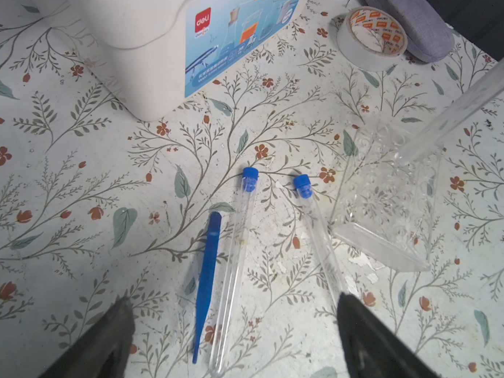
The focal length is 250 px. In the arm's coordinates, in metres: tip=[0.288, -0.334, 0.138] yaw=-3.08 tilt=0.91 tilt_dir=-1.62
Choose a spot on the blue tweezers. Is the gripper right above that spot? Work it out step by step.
Blue tweezers: pixel (207, 276)
Where the gripper would land: (212, 302)
Offset right in the picture ≈ -0.006 m
Offset up in the picture ≈ 0.017 m
Picture right, in the arm's axes = (cos(yaw), sin(yaw)) = (cos(-3.08), sin(-3.08)) = (-0.998, -0.062)
Picture up, in the arm's axes = (-sin(yaw), cos(yaw)) = (0.062, -0.998)
Move = offset right · picture right + offset up · picture up = -0.006 · (-0.998, -0.062) + 0.017 · (0.062, -0.998) = (0.007, -0.017) m
Target = tip + move = (0.288, -0.334) + (0.007, -0.017) = (0.295, -0.351) m
Distance to move = √(0.007² + (-0.017)²) = 0.018 m
Lined up (within 0.02 m)? 0.018 < 0.02, so yes
